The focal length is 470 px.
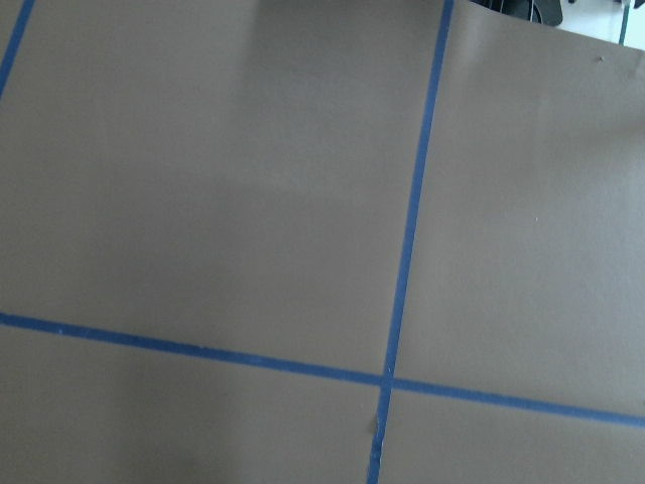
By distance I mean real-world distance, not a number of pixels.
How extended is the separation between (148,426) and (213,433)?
54 millimetres

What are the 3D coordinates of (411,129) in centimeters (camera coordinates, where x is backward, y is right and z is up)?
(-46.5, 8.8, 11.1)

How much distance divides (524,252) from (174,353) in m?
0.343

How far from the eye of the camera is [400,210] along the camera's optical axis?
45.1 centimetres

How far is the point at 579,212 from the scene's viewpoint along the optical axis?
1.553ft

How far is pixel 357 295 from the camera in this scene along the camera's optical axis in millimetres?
432

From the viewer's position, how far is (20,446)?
37.9 centimetres

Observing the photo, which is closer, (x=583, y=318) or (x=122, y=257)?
(x=122, y=257)

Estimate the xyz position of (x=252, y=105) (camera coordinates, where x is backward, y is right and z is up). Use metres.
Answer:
(-0.449, -0.069, 0.130)

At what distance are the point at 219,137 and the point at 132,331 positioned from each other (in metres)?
0.192

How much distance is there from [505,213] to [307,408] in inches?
10.52

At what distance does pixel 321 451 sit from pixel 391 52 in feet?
1.275

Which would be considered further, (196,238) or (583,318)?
(583,318)

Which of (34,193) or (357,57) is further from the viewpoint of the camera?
(357,57)

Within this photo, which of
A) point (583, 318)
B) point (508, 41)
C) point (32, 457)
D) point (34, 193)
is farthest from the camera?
point (508, 41)

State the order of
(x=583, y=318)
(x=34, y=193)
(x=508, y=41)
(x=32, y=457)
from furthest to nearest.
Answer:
1. (x=508, y=41)
2. (x=583, y=318)
3. (x=34, y=193)
4. (x=32, y=457)

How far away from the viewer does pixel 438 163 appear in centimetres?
46.3

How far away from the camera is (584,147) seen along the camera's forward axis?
486 mm

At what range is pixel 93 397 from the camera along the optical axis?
391 mm

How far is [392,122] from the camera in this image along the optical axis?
0.464m

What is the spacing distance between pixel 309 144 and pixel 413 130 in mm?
106

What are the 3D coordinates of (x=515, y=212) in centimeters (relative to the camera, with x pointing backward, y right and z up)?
(-46.5, 19.1, 2.8)

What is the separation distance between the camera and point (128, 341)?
402 millimetres
